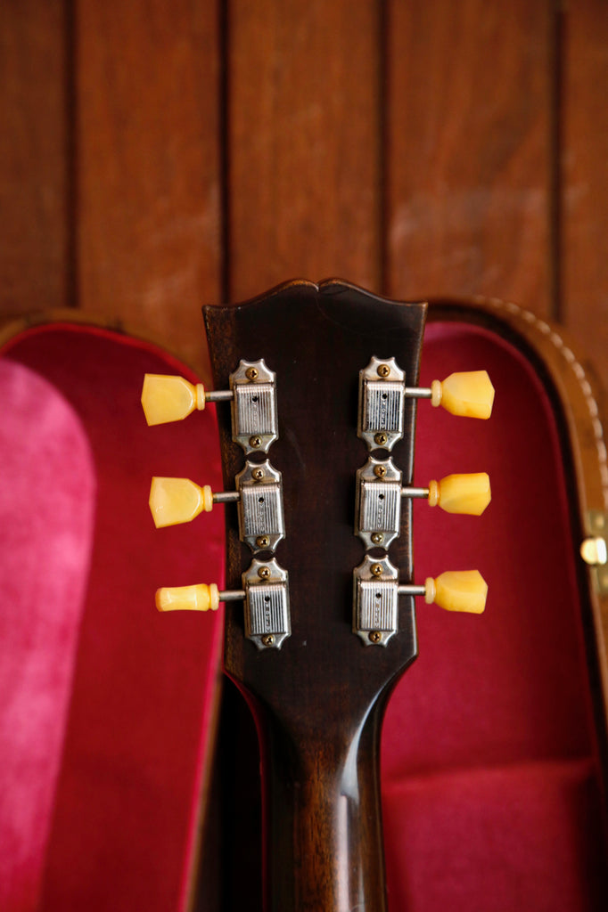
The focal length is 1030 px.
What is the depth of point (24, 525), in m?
0.503
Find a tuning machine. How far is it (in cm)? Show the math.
Location: (389, 591)
Edges: (353, 604), (487, 585)
Span in pixels = √((487 - 353)² + (604 - 585)²) = 135 px
Actual span ≈ 5.0 cm
Distance = focal length × actual span / span in pixels = 1030 × 5.0 / 135 = 38.1 cm
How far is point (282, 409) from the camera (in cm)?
38.4
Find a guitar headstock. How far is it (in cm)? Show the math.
Location: (321, 496)
Edges: (314, 722), (325, 285)
Span in pixels = √((325 - 314)² + (722 - 285)²) = 437 px
Actual span ≈ 16.3 cm
Distance = focal length × actual span / span in pixels = 1030 × 16.3 / 437 = 38.4 cm
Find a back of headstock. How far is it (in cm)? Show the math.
Location: (315, 491)
Edges: (315, 287), (315, 724)
Span in pixels = 724 - 287 = 437 px
Actual span ≈ 16.3 cm
Distance = focal length × actual span / span in pixels = 1030 × 16.3 / 437 = 38.4 cm
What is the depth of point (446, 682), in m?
0.484
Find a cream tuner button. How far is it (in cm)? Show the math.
Location: (464, 394)
Edges: (431, 391), (493, 395)
Span in pixels = √((493 - 431)² + (395 - 391)²) = 62 px
Actual span ≈ 2.3 cm
Distance = focal length × actual span / span in pixels = 1030 × 2.3 / 62 = 38.2 cm
